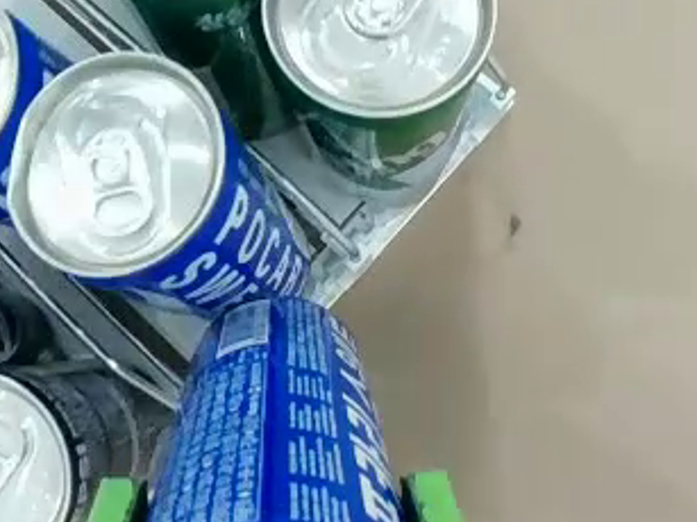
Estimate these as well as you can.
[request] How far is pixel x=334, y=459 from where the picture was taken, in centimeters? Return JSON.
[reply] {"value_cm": 13.1}
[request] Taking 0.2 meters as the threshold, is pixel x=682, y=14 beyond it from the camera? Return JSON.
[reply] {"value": true}
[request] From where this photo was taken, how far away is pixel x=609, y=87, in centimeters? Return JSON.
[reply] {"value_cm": 31.8}
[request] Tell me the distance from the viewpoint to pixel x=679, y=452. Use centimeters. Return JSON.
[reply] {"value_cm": 30.6}
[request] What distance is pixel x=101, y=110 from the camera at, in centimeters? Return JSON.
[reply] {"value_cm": 15.8}
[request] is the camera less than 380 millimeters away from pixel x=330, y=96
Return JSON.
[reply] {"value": true}
